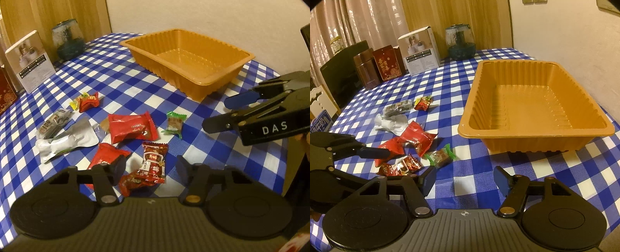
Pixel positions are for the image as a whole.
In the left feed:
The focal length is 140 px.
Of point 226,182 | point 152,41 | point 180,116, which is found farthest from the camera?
point 152,41

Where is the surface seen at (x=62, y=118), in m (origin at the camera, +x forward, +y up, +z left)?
(0.241, 0.007, 0.170)

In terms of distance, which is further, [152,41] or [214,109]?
[152,41]

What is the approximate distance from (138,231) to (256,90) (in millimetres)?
199

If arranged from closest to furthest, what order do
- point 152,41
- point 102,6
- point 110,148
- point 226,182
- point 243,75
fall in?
point 226,182, point 110,148, point 243,75, point 152,41, point 102,6

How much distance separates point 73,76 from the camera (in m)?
0.37

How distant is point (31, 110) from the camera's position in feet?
0.98

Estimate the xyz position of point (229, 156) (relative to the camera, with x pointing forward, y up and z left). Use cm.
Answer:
(17.3, -4.6, -10.8)

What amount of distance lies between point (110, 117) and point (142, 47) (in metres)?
0.25

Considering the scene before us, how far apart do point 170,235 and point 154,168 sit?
4.81 inches

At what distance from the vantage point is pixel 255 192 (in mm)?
54

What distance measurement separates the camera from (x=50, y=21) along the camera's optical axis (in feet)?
1.24

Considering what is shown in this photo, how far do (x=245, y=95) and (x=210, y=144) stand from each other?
85 millimetres

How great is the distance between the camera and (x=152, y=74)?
32.3 centimetres

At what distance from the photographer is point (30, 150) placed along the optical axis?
211mm

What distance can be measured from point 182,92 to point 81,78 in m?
0.28

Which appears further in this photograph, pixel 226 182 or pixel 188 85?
pixel 188 85

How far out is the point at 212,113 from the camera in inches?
8.87

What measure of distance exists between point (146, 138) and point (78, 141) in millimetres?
109

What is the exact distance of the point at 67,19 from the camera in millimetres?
376

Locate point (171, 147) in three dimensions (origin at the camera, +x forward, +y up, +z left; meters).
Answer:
(0.194, -0.034, -0.029)

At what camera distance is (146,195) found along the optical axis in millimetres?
155

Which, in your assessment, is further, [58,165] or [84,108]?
[84,108]
